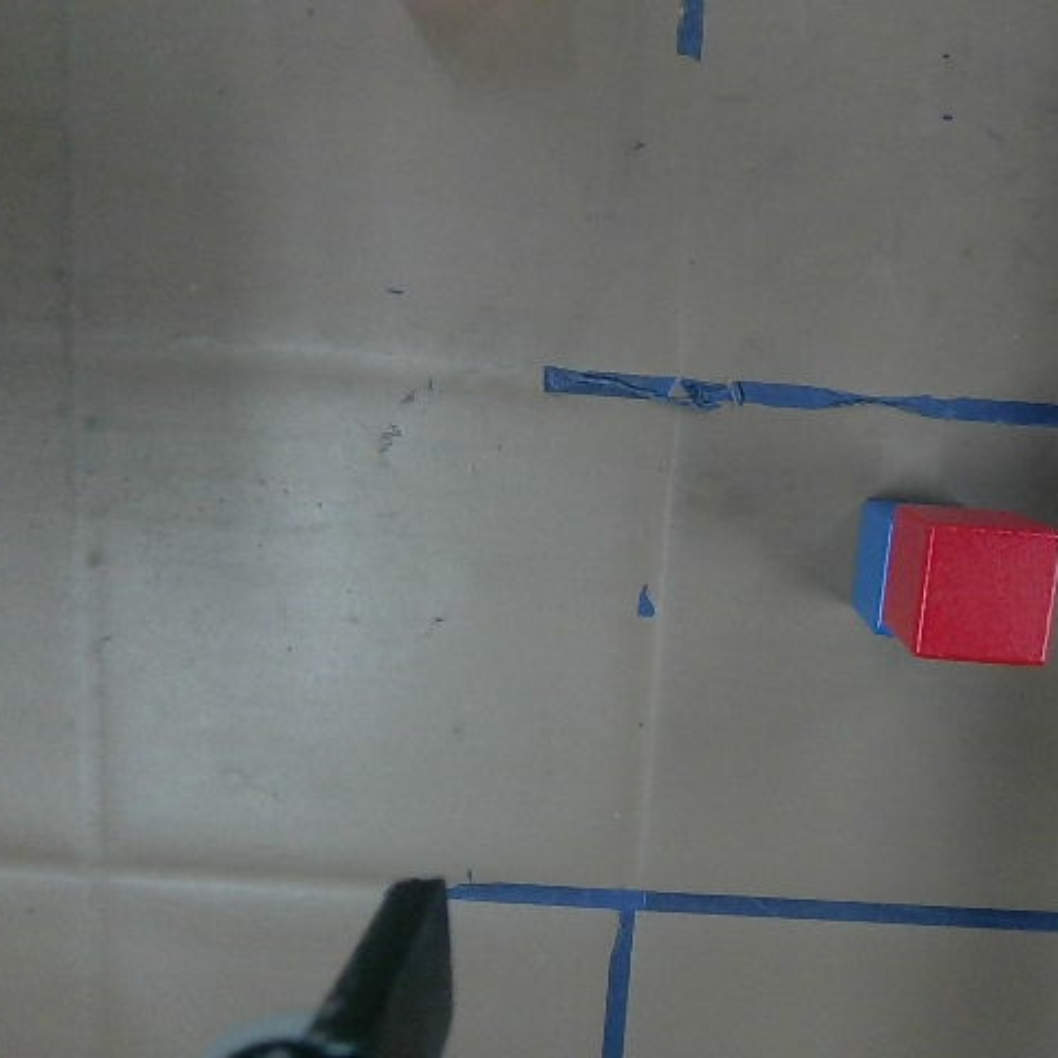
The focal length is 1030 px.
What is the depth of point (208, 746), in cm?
46.6
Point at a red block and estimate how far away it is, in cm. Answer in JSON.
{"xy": [975, 574], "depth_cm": 36.5}
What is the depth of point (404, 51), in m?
0.42
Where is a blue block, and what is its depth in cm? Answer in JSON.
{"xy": [878, 516], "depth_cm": 42.8}
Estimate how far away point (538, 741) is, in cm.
46.9
